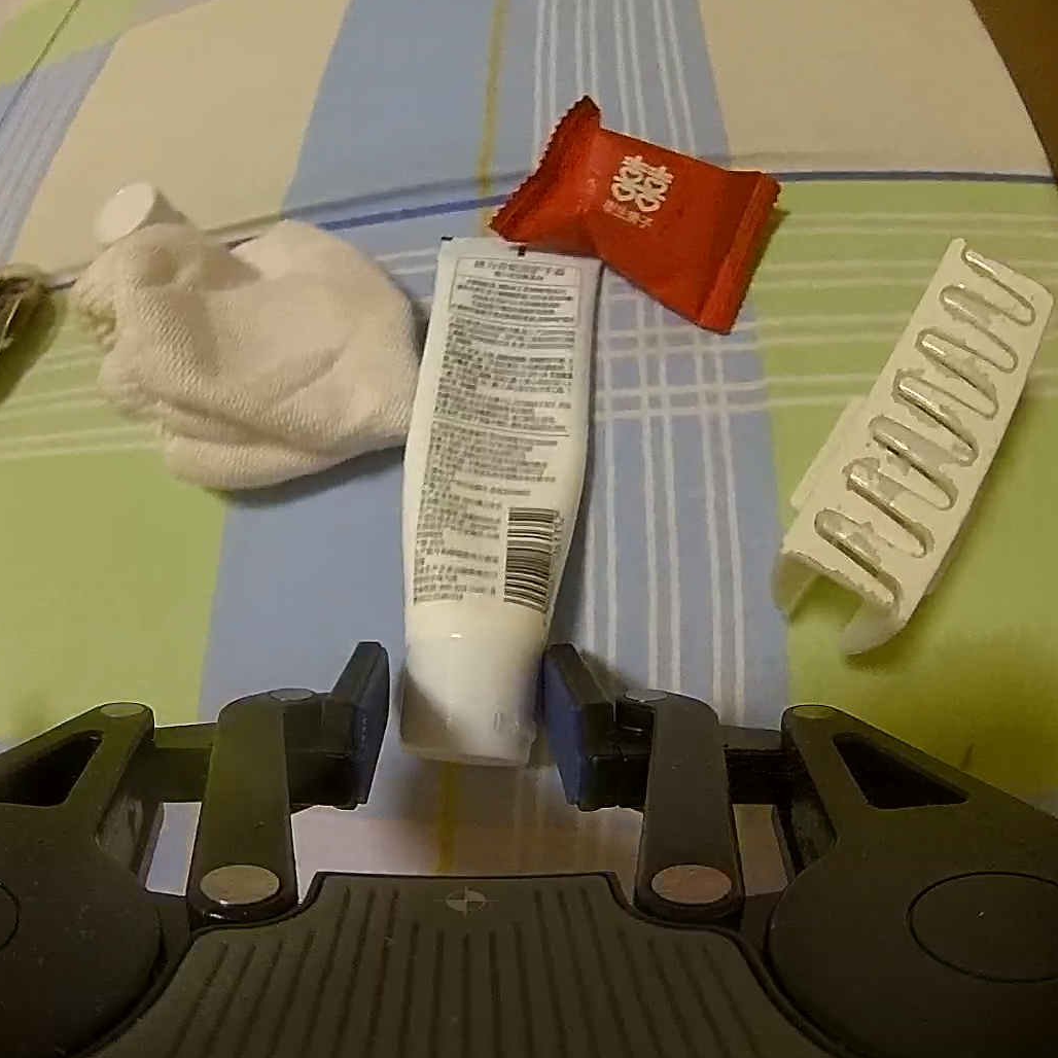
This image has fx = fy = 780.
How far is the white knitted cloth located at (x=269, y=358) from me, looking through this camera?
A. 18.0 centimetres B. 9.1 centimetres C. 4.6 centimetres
A. 18.0 centimetres
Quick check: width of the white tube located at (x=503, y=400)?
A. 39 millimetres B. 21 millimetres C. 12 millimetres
A. 39 millimetres
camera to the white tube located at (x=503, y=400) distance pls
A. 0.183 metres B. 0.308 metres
A. 0.183 metres
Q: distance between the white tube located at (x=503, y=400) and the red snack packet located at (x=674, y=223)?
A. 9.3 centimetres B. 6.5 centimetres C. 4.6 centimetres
B. 6.5 centimetres
